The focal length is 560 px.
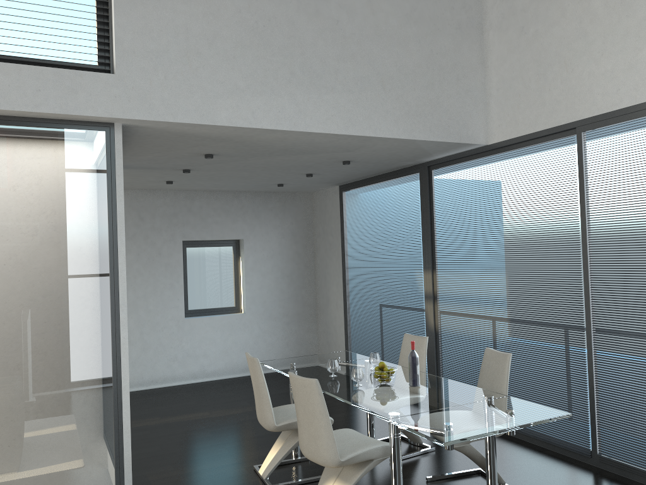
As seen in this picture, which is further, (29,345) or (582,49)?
(582,49)

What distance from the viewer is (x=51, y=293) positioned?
12.2 feet

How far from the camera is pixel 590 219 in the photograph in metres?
4.33

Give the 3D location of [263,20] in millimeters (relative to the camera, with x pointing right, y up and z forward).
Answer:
(-461, 1713, 4322)

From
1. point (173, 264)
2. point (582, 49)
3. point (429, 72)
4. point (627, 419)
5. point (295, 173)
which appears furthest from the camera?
point (173, 264)

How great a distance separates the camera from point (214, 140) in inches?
183

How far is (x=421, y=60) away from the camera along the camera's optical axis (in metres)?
4.99

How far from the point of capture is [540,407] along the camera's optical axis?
3.42 metres

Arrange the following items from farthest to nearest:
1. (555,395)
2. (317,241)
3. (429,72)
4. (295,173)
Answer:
(317,241) → (295,173) → (429,72) → (555,395)

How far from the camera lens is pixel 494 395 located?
12.3 ft

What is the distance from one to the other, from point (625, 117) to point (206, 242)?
5776mm

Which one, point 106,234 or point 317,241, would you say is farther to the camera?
point 317,241

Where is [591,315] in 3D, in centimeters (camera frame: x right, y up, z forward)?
(209, -57, 435)

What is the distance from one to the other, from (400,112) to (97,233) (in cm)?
267

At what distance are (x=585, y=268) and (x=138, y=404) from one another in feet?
17.1

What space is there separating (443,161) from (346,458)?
3.48 m

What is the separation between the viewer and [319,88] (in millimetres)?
4521

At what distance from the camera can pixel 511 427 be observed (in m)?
3.05

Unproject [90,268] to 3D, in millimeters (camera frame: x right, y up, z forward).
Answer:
(-1599, -176, 3849)

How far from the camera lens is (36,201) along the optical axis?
3.72 metres

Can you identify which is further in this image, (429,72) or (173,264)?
(173,264)

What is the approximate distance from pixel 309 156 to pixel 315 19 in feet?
4.60

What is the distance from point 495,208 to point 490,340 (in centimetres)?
125
